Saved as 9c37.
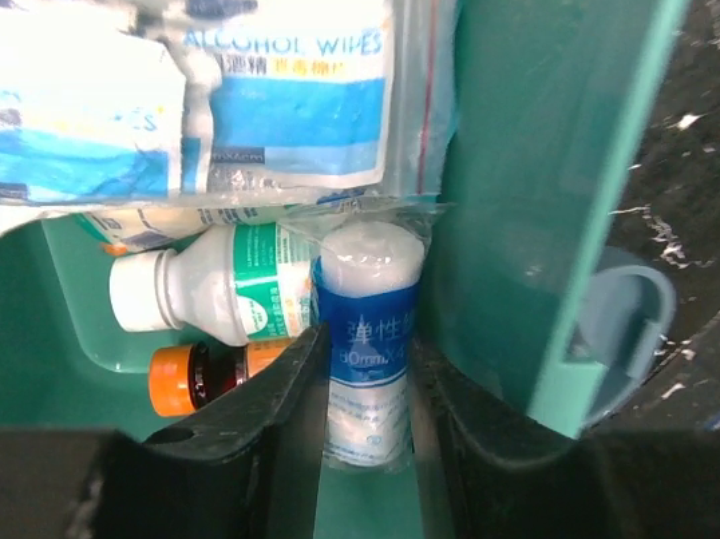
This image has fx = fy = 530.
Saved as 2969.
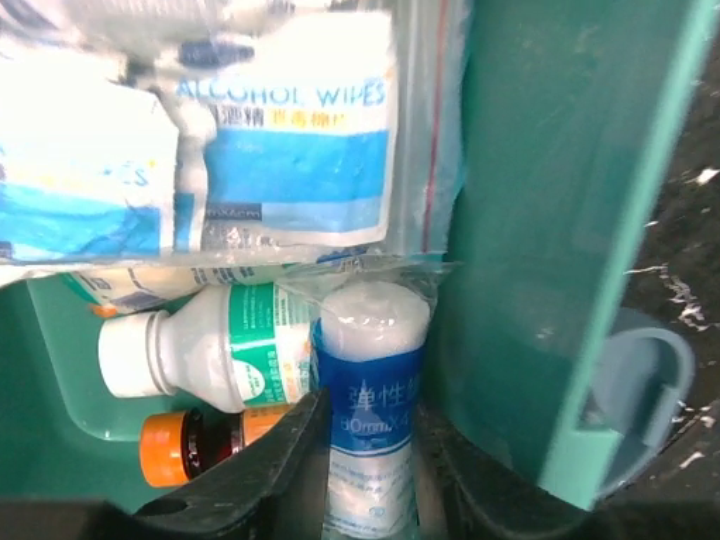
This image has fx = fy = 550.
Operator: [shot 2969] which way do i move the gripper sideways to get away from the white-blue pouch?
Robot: right
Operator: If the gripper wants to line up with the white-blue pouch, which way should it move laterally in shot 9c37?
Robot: left
